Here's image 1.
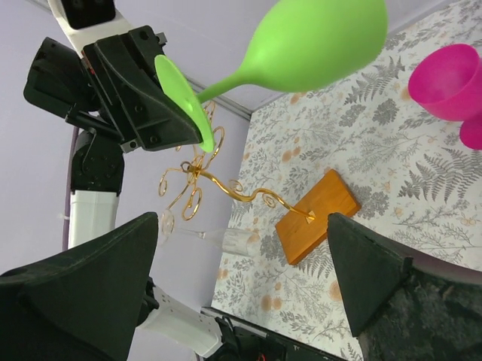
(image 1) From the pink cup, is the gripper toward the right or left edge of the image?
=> Left.
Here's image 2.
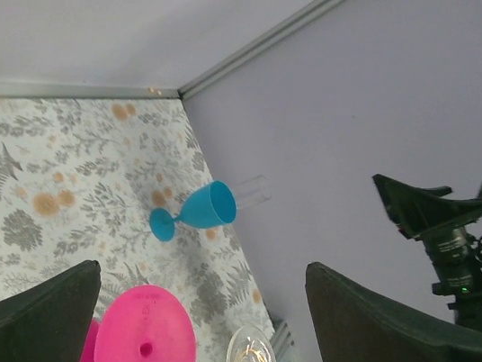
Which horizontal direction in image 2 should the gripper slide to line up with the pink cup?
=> Left.
